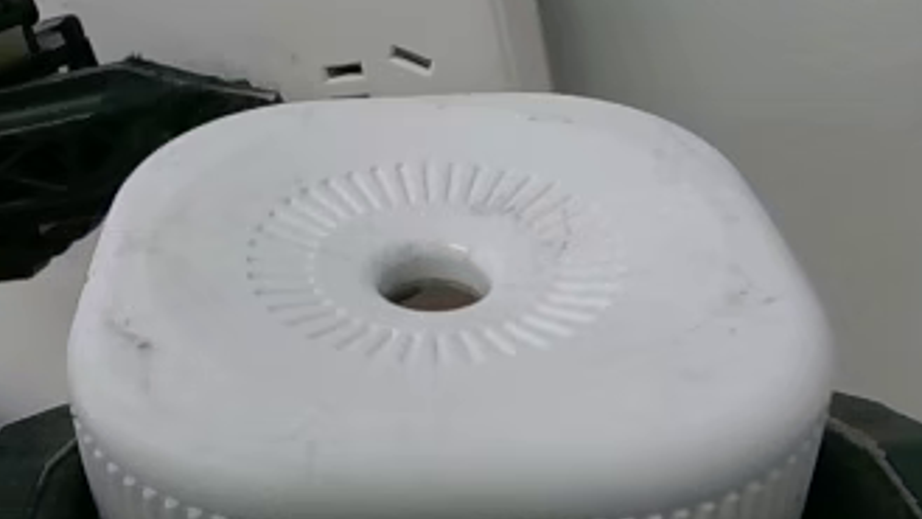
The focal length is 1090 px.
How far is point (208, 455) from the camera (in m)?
0.068
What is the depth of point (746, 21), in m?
0.198
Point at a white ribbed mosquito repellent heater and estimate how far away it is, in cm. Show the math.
Position in the image: (452, 382)
Opposite edges: (93, 482), (811, 462)
Apparent size = √((811 − 93)² + (482 − 462)²) = 718 px
Actual size ≈ 4.9 cm
Distance from the camera = focal length × actual size ÷ apparent size = 1090 × 4.9 ÷ 718 = 7.4 cm
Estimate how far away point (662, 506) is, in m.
0.067
